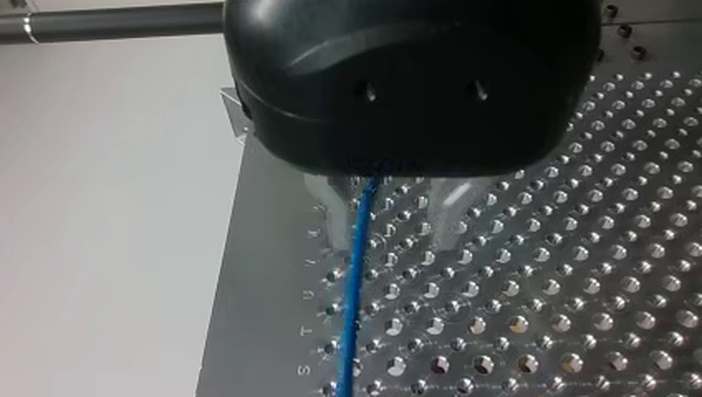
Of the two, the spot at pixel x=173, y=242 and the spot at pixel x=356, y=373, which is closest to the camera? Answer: the spot at pixel x=356, y=373
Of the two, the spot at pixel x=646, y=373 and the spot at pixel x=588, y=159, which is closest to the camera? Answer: the spot at pixel x=646, y=373
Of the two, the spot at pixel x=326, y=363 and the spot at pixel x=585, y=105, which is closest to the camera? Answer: the spot at pixel x=326, y=363
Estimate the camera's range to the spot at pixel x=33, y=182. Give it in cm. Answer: 34.6 centimeters
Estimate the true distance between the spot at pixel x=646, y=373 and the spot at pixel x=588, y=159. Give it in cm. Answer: 13.5 centimeters
